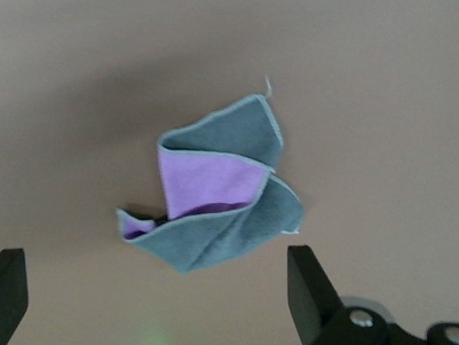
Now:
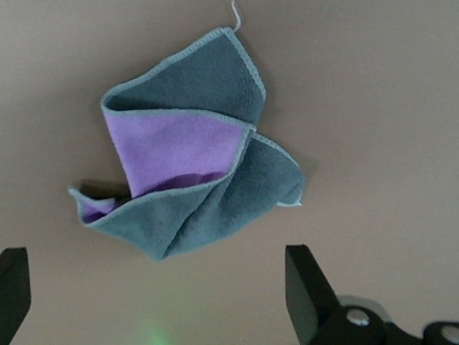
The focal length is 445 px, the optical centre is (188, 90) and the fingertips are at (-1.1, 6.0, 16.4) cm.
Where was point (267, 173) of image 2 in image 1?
[277, 205]
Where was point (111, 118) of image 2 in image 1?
[164, 155]
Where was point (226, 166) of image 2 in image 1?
[250, 197]
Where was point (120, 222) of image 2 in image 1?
[158, 240]
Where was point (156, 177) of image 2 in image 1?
[191, 203]
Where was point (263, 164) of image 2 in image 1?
[275, 198]
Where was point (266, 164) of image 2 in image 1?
[277, 198]
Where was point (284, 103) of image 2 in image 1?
[295, 153]
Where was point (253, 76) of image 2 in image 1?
[275, 131]
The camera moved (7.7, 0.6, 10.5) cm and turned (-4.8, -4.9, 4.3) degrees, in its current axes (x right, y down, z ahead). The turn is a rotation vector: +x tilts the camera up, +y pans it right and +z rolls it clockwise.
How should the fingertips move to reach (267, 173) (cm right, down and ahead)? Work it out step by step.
In image 1: (277, 205)
Lens distortion: small
Without the rotation = (277, 205) rotated by (4.8, 4.9, -4.3) degrees = (323, 160)
Shift in x = 323 - 267 = 56 px
Pixels from centre = 323 - 188 = 135 px
Depth = (focal length · move right - pixels from centre · move ahead) / shift = (445 · 7.7 - 135 · 10.5) / 56 = (3426.5 - 1417.5) / 56 = 2009 / 56 = 35.9 cm
Right of the camera = (x - centre x) · depth / focal length = (267 - 188) · 35.9 / 445 = 6.4 cm
Down from the camera = (y - centre y) · depth / focal length = (173 - 90) · 35.9 / 445 = 6.7 cm
Offset = (right, down, depth) - fingertips = (6.4, 6.7, 35.9) - (-1.1, 6.0, 16.4) = (7.5, 0.7, 19.5) cm
If I closed now, would that point be between the fingertips? no
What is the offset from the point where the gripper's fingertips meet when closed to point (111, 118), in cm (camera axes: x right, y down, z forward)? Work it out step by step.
In image 1: (164, 155)
Lens distortion: small
Without the rotation = (164, 155) rotated by (4.8, 4.9, -4.3) degrees = (206, 117)
Shift in x = 206 - 111 = 95 px
Pixels from centre = 206 - 188 = 18 px
Depth = (focal length · move right - pixels from centre · move ahead) / shift = (445 · 7.7 - 18 · 10.5) / 95 = (3426.5 - 189) / 95 = 3237.5 / 95 = 34.1 cm
Right of the camera = (x - centre x) · depth / focal length = (111 - 188) · 34.1 / 445 = -5.9 cm
Down from the camera = (y - centre y) · depth / focal length = (118 - 90) · 34.1 / 445 = 2.1 cm
Offset = (right, down, depth) - fingertips = (-5.9, 2.1, 34.1) - (-1.1, 6.0, 16.4) = (-4.8, -3.9, 17.7) cm
If I closed now, would that point be between the fingertips? no
